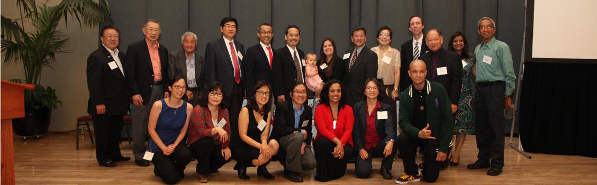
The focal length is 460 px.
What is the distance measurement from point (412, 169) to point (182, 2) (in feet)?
12.0

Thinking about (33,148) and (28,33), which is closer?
(33,148)

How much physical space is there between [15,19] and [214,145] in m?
4.26

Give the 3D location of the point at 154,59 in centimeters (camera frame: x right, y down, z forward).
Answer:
(-136, -31, 438)

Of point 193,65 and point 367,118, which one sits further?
point 193,65

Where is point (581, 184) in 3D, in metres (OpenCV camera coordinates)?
(2.18, 0.71, 3.56)

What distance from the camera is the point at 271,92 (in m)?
3.77

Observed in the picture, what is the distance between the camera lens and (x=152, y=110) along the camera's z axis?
362cm

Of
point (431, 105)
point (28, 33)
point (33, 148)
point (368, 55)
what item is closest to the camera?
point (431, 105)

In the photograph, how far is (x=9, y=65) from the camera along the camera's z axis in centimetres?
636

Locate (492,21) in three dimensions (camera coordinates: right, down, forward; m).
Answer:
(1.69, -0.62, 4.04)

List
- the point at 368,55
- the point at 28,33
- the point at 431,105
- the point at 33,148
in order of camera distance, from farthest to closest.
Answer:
the point at 28,33 → the point at 33,148 → the point at 368,55 → the point at 431,105

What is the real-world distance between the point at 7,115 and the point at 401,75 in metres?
3.32

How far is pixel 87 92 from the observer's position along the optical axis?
6.48 metres

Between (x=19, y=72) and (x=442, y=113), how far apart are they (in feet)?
18.8

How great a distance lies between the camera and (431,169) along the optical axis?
359 centimetres

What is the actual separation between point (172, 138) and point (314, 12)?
9.61ft

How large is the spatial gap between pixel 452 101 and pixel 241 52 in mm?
2068

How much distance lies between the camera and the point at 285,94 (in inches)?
172

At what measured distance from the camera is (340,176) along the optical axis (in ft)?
12.3

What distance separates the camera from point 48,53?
571 centimetres

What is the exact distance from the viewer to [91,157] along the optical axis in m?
4.62

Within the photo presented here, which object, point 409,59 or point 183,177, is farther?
point 409,59
